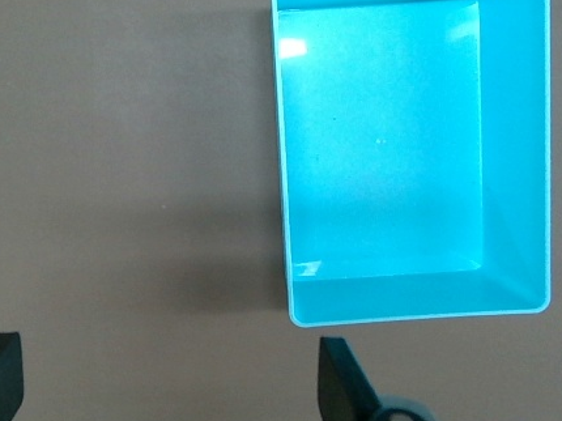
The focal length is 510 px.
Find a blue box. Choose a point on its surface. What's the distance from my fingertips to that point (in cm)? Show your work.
Where the fingertips would meet: at (175, 349), depth ≈ 16.4 cm
Blue box: at (412, 68), depth ≈ 53.9 cm
Forward = object depth - fingertip depth = 53.9 - 16.4 = 37.5 cm
Right of the fingertips ≈ 22.9 cm
Down from the fingertips ≈ -16.3 cm
Straight-line distance = sqrt(forward^2 + right^2 + down^2) = sqrt(37.5^2 + 22.9^2 + (-16.3)^2) = 46.9 cm
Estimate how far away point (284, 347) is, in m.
0.57
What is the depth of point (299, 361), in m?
0.57
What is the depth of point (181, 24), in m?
0.54
